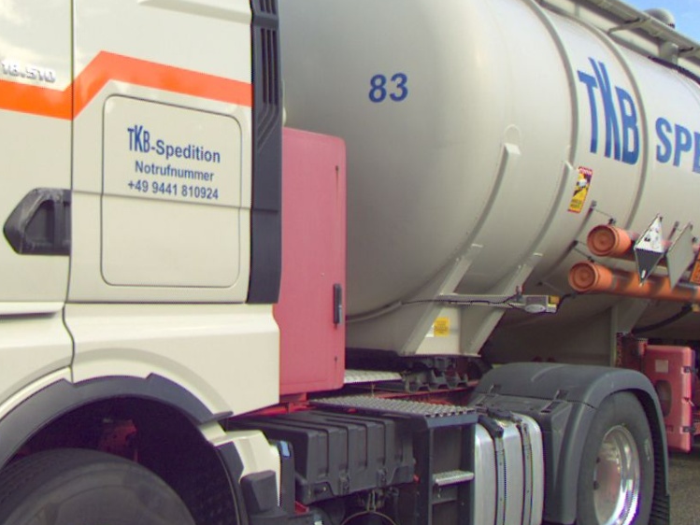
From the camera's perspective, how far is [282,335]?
150 inches

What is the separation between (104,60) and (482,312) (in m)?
3.52

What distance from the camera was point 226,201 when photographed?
123 inches

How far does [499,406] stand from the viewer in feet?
17.2

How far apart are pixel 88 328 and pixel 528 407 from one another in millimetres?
3123

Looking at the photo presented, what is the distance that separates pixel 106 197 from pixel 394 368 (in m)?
3.02

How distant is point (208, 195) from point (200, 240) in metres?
0.15

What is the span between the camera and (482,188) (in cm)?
495

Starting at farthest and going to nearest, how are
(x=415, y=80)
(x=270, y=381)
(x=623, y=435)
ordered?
(x=623, y=435) → (x=415, y=80) → (x=270, y=381)

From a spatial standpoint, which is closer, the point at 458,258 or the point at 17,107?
the point at 17,107

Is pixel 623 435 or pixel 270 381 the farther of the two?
pixel 623 435

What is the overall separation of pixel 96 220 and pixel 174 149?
38cm

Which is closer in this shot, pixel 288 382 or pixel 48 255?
pixel 48 255

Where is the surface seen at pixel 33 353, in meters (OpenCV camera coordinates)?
(-0.88, 0.25, 2.48)

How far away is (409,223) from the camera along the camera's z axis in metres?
4.95

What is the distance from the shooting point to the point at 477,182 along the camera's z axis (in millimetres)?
4929

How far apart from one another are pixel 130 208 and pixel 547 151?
305 centimetres

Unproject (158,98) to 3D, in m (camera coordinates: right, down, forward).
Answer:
(-0.60, -0.50, 2.90)

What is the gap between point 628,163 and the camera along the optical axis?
6075 mm

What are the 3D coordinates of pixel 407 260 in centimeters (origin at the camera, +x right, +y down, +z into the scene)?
(28, -1, 505)

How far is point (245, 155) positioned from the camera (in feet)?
10.6

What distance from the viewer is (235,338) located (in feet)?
10.4

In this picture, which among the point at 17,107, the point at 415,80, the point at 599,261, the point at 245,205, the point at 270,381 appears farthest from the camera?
the point at 599,261
